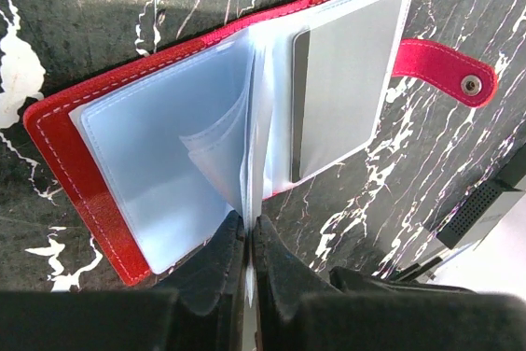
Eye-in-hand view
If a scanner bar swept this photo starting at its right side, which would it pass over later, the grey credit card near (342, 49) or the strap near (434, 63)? the grey credit card
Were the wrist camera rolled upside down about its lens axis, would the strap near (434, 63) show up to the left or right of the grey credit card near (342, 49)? left
